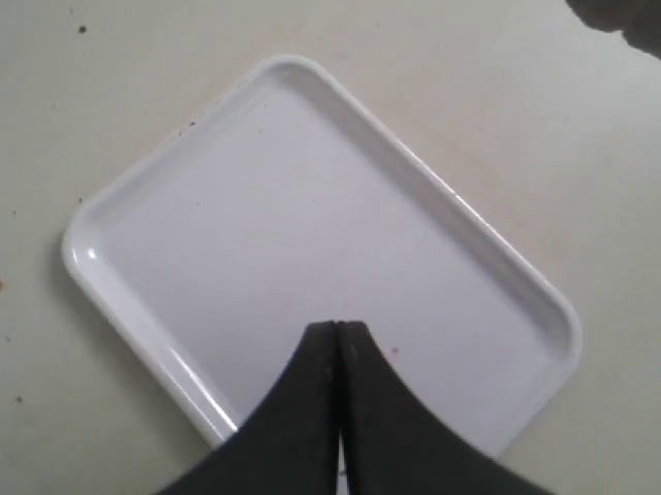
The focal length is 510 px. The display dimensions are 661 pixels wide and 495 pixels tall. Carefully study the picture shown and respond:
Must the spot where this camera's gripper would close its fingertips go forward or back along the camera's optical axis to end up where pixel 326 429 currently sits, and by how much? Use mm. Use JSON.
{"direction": "back", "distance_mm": 42}

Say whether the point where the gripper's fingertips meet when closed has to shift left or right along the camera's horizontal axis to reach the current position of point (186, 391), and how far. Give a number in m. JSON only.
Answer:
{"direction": "left", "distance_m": 0.078}

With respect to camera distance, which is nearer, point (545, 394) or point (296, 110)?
point (545, 394)

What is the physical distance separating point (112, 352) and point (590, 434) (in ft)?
0.887

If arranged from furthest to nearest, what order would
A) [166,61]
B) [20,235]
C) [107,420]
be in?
[166,61]
[20,235]
[107,420]

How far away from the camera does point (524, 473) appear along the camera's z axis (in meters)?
0.281

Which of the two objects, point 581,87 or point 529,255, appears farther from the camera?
point 581,87

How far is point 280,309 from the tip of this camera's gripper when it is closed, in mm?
177

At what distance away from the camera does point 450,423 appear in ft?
0.929

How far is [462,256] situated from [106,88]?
24.5cm

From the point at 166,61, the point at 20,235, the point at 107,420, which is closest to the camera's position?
the point at 107,420

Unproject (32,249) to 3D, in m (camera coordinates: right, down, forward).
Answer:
(-0.171, 0.014, 0.297)

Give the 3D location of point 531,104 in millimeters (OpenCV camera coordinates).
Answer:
(132, -78, 334)

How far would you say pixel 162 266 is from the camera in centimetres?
29.6

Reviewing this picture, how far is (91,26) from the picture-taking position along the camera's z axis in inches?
13.21

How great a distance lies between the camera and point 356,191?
0.313 meters

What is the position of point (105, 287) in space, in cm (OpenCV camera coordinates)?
(-12.5, 3.5, 28.7)

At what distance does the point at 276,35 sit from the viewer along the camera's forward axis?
33.9 cm

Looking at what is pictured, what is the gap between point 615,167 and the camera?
325 millimetres

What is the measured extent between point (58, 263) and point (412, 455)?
0.929 feet

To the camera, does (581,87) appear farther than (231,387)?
Yes

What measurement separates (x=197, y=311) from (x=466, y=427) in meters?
0.163

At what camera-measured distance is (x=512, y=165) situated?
12.72 inches

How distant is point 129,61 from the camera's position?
330mm

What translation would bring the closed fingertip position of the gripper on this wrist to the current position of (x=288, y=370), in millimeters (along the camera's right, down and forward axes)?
(-9, -5, -27)

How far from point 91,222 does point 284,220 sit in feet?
0.363

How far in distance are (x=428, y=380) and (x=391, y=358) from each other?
2.3cm
